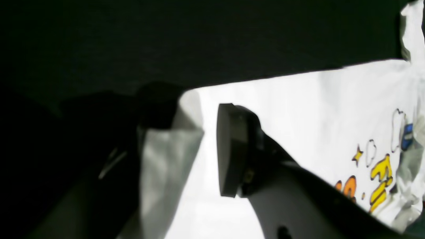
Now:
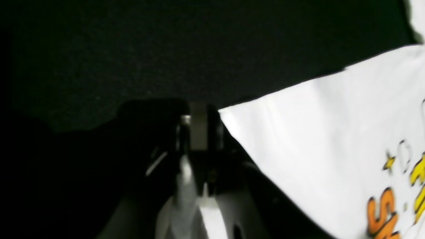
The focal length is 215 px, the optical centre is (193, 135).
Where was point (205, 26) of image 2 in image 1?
[234, 5]
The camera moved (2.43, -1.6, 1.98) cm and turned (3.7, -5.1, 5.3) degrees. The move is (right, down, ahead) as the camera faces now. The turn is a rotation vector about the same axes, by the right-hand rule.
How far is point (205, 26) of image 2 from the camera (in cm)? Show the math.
In image 1: (234, 5)
Lens distortion: small
Corrected for the turn = (234, 5) rotated by (-3.7, 5.1, -5.3) degrees = (241, 17)
Shift in x = 241 − 205 = 36 px
Pixels from centre = 241 − 193 = 48 px
Depth = (focal length × move right − pixels from centre × move ahead) / shift = (215 × 2.43 − 48 × 1.98) / 36 = (522.45 − 95.04) / 36 = 427.41 / 36 = 11.9 cm
